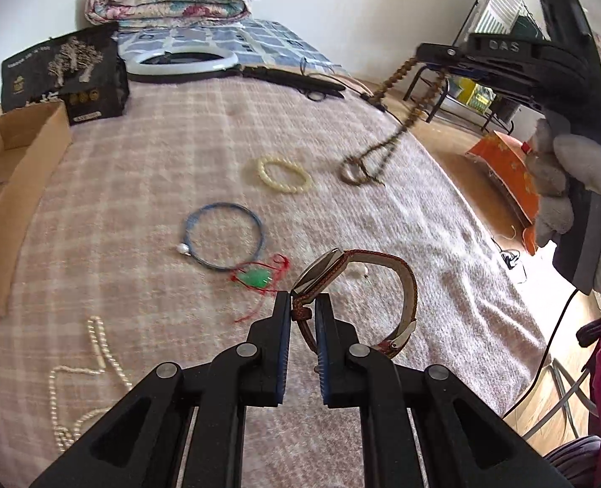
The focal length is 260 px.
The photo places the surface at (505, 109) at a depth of 1627mm.
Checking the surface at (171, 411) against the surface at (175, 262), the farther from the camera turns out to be the surface at (175, 262).
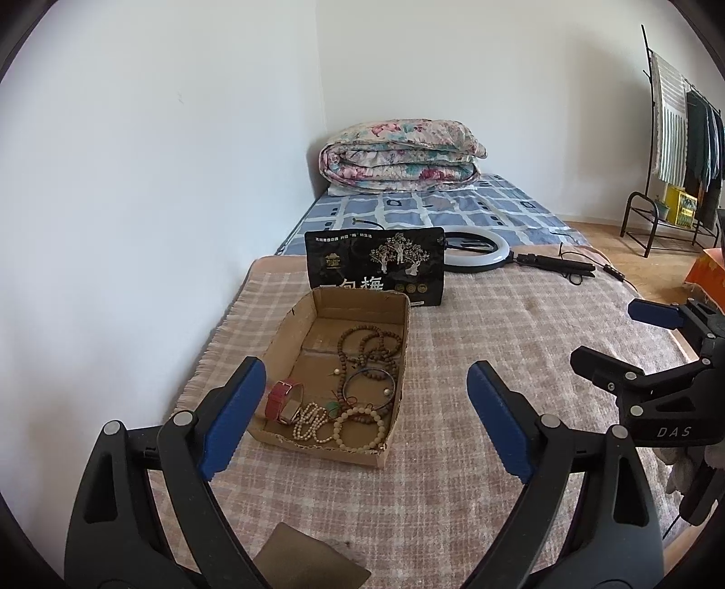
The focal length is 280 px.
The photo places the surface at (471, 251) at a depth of 662mm.
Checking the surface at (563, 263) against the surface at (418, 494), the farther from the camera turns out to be the surface at (563, 263).
